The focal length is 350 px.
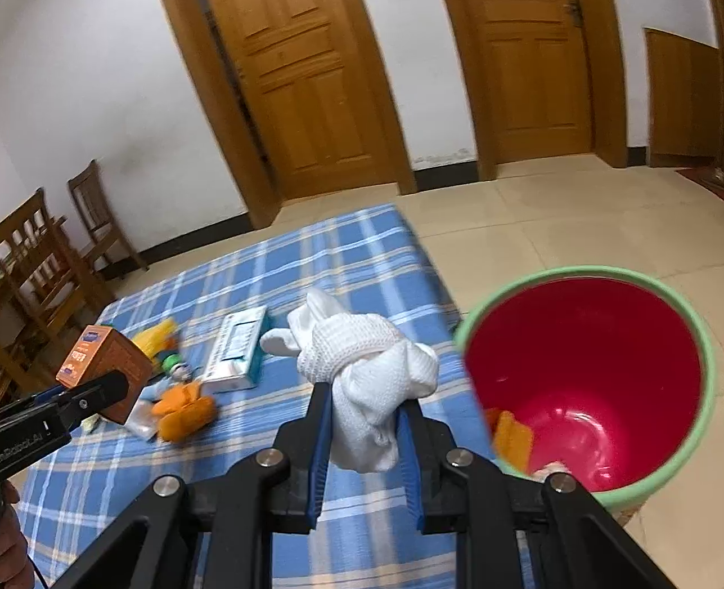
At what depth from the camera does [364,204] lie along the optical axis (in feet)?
6.056

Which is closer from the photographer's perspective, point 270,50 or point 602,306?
point 602,306

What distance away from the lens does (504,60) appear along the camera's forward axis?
1.454 m

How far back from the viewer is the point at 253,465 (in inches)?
2.81

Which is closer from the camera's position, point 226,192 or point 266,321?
point 266,321

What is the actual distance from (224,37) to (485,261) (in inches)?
76.13

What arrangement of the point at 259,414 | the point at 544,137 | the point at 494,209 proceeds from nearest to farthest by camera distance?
the point at 259,414, the point at 494,209, the point at 544,137

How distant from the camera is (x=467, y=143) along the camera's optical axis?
5.271ft

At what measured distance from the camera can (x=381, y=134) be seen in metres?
1.794

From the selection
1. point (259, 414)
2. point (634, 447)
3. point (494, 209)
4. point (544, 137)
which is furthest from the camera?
point (544, 137)

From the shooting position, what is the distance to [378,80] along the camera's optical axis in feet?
4.679

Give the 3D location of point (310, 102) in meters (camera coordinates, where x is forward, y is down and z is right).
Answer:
(1.757, -1.104, -0.292)

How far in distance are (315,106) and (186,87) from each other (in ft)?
2.471

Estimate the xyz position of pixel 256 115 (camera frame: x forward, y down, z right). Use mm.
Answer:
(1862, -1107, -646)

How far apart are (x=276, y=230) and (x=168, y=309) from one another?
1546 mm

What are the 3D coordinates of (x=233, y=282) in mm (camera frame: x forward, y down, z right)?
(436, -17, -170)

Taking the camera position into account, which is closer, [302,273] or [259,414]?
[259,414]

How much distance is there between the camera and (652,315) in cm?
25.1

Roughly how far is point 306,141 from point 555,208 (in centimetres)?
143.7

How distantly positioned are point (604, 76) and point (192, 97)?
2.296 meters

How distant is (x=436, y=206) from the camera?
5.300 ft

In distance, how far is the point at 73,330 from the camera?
66.57 inches

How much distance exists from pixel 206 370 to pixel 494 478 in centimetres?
27.7
